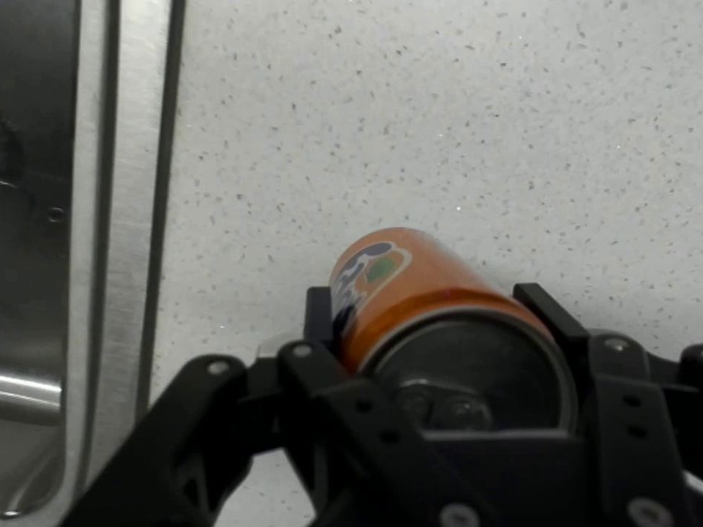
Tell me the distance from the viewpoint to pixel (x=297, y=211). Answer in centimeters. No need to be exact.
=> 28
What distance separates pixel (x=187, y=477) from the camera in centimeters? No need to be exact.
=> 9
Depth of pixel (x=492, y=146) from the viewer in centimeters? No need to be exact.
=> 28
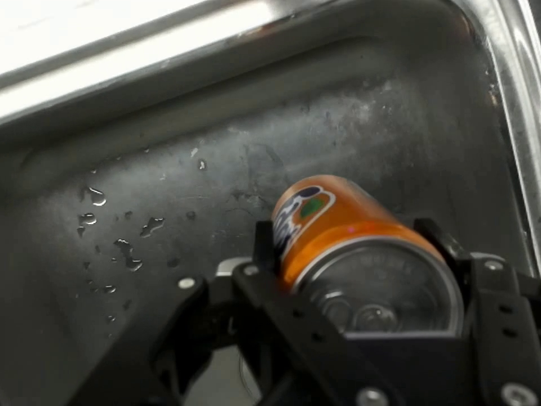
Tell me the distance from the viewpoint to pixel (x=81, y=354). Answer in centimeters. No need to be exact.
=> 36
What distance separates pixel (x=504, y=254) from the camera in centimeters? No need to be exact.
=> 28
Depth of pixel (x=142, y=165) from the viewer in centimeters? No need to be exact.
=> 35
